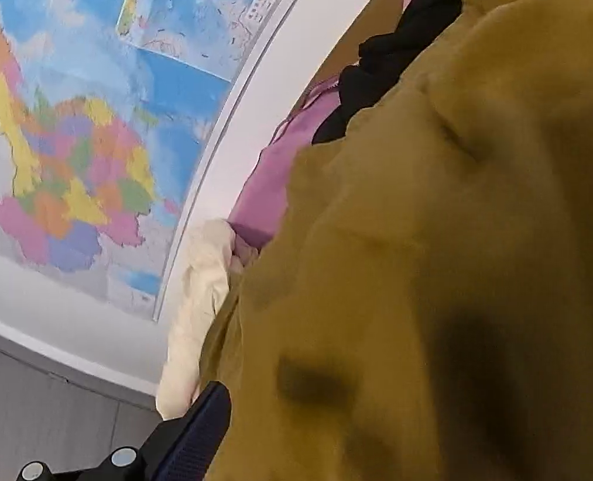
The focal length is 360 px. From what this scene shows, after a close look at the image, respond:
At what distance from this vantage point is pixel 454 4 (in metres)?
0.239

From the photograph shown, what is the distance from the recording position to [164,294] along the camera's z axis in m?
0.829

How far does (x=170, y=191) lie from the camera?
0.611 metres

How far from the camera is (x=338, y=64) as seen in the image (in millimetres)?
408

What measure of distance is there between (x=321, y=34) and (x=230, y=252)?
361 millimetres

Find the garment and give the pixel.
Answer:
(531, 234)

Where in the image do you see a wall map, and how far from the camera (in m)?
[81, 118], 0.529 m

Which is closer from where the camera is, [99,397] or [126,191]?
[126,191]

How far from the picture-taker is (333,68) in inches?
16.21

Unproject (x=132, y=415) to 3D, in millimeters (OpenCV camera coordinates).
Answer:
(-808, 782, 1435)

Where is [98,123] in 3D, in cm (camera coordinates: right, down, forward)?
(-34.5, -20.8, 53.2)

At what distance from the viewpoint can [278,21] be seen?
1.277 ft

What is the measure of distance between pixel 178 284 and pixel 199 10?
58.0cm

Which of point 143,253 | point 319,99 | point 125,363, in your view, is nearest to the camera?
point 319,99

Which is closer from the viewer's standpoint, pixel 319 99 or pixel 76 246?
pixel 319 99

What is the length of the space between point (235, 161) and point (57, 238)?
1.853ft

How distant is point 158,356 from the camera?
1067 millimetres

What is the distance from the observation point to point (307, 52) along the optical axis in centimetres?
41.1

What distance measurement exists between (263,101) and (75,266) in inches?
27.11
